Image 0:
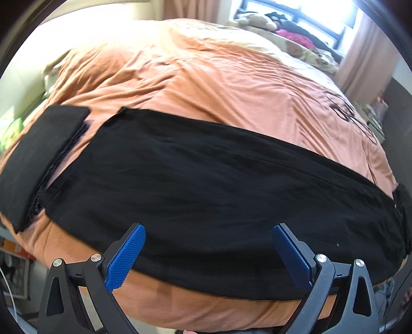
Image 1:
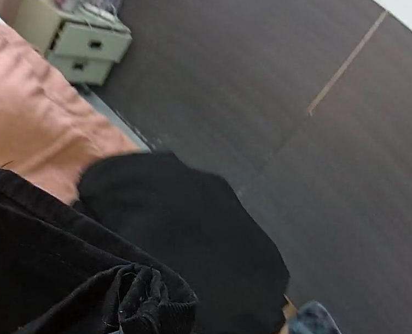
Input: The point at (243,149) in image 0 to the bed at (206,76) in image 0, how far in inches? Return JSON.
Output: {"estimate_in": 10.8}
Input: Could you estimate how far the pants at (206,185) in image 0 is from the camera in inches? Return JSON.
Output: {"estimate_in": 8.0}
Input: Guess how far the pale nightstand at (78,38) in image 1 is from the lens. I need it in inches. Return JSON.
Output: {"estimate_in": 49.2}
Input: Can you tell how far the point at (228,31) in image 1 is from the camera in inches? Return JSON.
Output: {"estimate_in": 49.5}
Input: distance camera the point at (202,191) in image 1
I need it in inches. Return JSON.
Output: {"estimate_in": 19.4}
